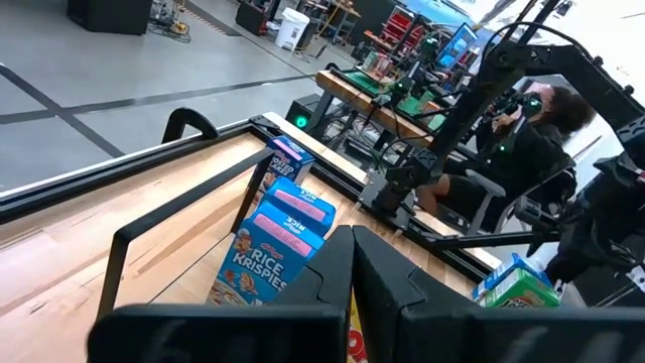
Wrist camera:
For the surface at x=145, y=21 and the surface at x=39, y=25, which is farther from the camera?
the surface at x=145, y=21

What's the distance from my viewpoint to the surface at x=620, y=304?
8 ft

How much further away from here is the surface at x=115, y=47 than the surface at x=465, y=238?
7 ft

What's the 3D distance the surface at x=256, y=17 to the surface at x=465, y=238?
18 ft

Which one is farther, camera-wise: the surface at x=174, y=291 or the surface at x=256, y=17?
the surface at x=256, y=17

